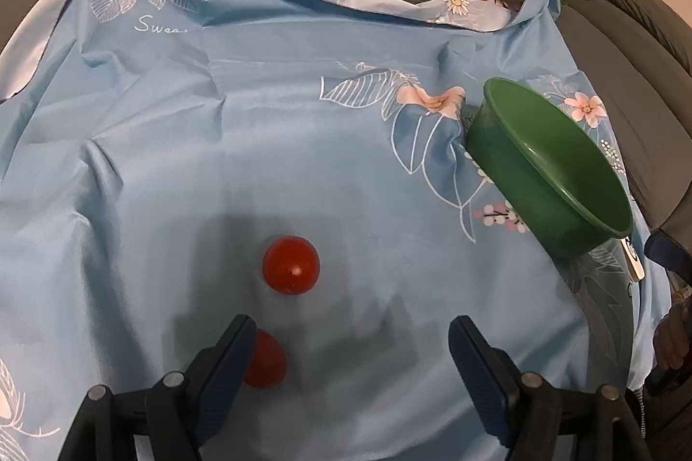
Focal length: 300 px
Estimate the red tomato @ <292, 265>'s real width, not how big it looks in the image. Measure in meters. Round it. About 0.03 metres across.
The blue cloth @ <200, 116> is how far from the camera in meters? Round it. 0.18 metres, roughly.
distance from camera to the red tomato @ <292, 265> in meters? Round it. 0.15 metres or so.
